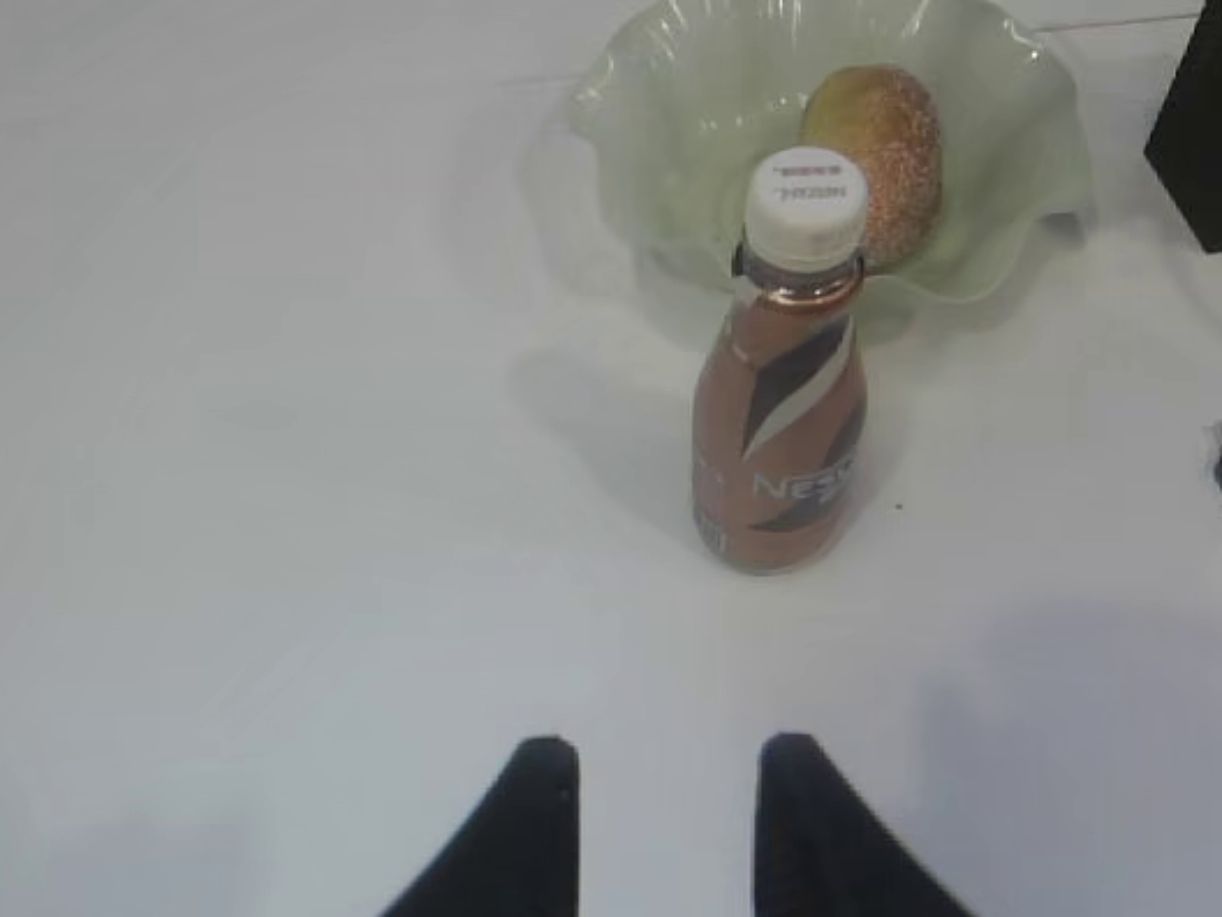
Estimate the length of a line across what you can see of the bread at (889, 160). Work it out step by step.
Actual span ≈ 7.9 cm
Endpoints: (837, 72), (931, 231)
Span in pixels = √((931 - 837)² + (231 - 72)²) = 185 px
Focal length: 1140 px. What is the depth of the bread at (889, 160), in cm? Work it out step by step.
Distance from the camera = focal length × actual span / span in pixels = 1140 × 7.9 / 185 = 48.7 cm
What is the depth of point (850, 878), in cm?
8.8
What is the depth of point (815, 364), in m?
0.338
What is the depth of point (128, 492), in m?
0.457
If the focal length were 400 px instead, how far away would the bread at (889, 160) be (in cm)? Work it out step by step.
Distance from the camera = focal length × actual span / span in pixels = 400 × 7.9 / 185 = 17.1 cm
